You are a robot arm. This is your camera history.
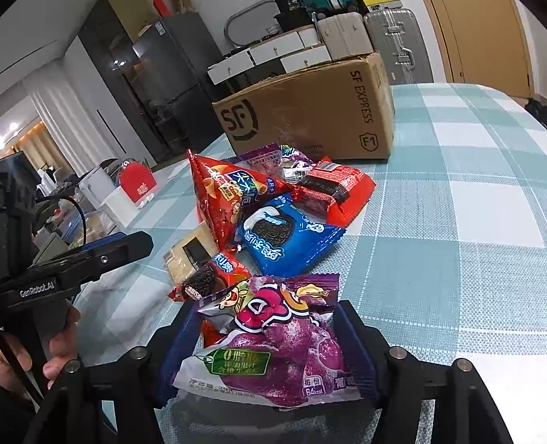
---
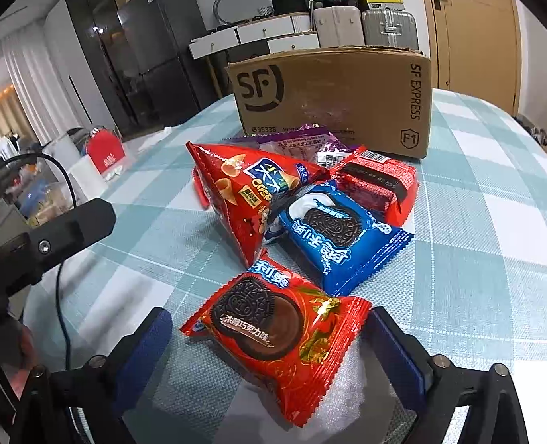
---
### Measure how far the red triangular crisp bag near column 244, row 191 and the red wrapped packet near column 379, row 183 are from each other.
Roughly 0.09 meters.

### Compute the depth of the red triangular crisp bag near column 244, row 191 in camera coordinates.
Roughly 0.14 meters.

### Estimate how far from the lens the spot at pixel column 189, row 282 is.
Roughly 0.16 meters.

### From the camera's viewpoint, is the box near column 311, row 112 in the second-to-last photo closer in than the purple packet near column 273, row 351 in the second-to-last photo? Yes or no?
No.

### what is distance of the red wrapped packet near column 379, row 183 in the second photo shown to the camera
Roughly 0.15 meters.

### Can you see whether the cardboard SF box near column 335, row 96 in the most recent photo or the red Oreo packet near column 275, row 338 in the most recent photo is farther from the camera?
The cardboard SF box.

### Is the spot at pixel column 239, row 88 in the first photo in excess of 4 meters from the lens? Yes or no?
No.

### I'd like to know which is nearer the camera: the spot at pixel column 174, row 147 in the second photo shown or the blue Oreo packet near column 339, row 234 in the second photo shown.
The blue Oreo packet near column 339, row 234 in the second photo shown.

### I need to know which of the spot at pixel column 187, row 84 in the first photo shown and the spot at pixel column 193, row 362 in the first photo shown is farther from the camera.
The spot at pixel column 187, row 84 in the first photo shown.

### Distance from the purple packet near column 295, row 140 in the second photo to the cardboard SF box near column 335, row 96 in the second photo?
Roughly 0.07 meters.

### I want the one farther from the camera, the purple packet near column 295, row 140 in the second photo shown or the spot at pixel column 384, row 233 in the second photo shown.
The purple packet near column 295, row 140 in the second photo shown.

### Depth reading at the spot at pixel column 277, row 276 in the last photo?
Roughly 0.12 meters.

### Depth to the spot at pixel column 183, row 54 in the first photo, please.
Roughly 1.63 meters.

